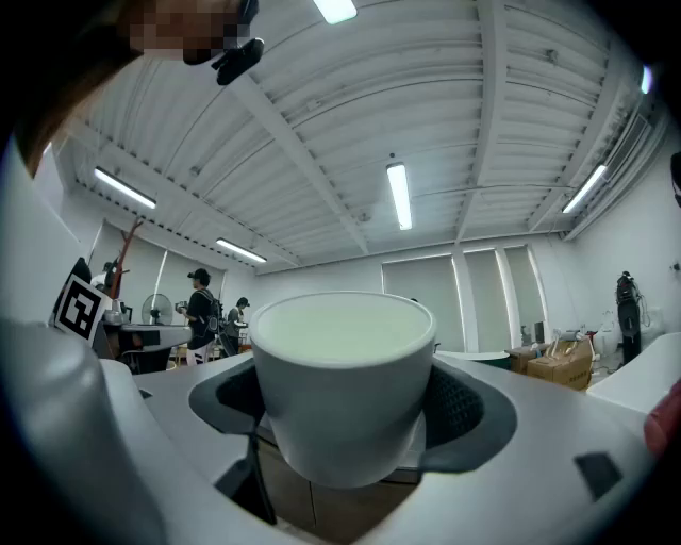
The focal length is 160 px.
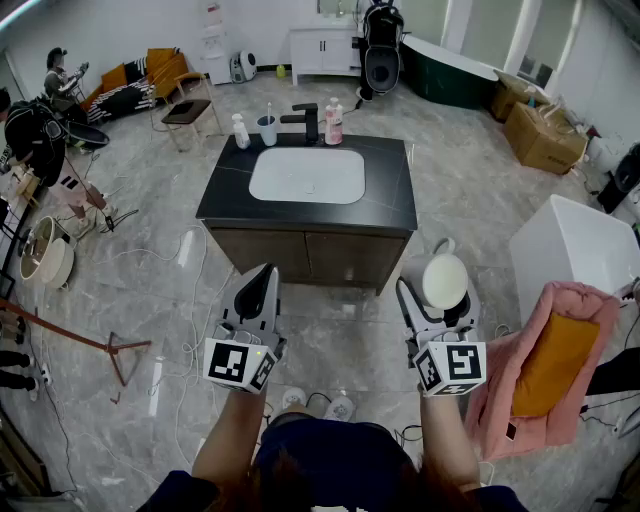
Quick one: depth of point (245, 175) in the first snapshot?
6.6 feet
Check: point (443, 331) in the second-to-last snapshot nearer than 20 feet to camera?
Yep
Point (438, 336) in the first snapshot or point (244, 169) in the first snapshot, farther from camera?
Point (438, 336) in the first snapshot
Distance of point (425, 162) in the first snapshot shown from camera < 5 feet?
Nope
